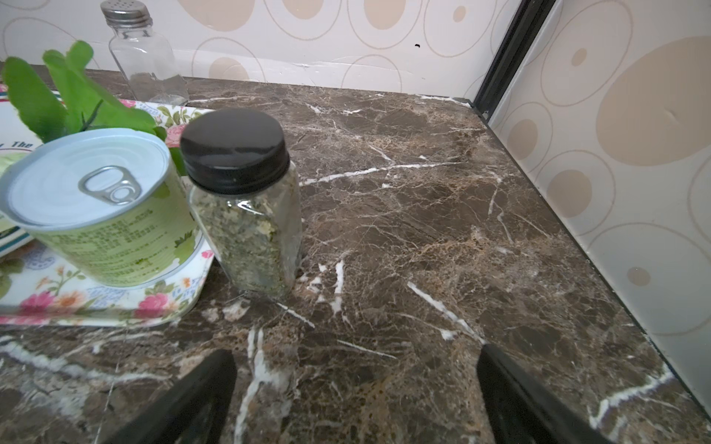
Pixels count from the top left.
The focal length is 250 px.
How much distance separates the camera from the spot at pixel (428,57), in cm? Roughly 39.5 cm.
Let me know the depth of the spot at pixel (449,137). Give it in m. That's 0.327 m.
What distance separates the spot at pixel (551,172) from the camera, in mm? Roughly 341 mm from the viewpoint.
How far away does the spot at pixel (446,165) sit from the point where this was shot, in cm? Somewhere near 28.8 cm.
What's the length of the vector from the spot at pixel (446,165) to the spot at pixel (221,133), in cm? Around 24.7 cm, point to point.
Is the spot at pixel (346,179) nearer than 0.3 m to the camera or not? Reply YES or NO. YES
